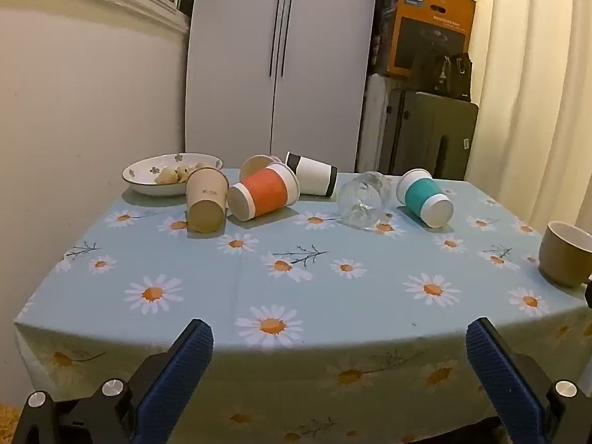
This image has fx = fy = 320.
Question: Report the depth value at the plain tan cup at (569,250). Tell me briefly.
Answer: 13.7 inches or so.

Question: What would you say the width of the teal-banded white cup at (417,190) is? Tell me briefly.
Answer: The teal-banded white cup at (417,190): about 2.4 inches.

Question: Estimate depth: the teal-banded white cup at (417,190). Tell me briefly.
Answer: Its depth is about 19.9 inches.

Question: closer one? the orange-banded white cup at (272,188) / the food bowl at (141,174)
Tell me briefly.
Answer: It looks like the orange-banded white cup is nearer.

